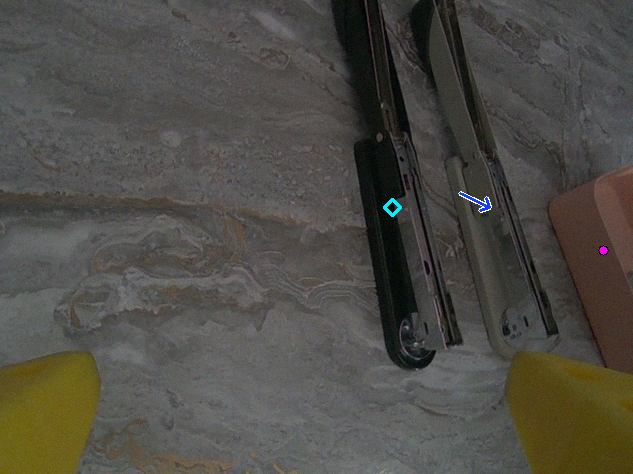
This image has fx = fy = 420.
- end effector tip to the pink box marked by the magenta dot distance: 334 millimeters.
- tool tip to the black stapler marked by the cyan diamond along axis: 178 millimeters.
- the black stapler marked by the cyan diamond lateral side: Right.
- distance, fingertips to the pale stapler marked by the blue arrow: 255 millimeters.
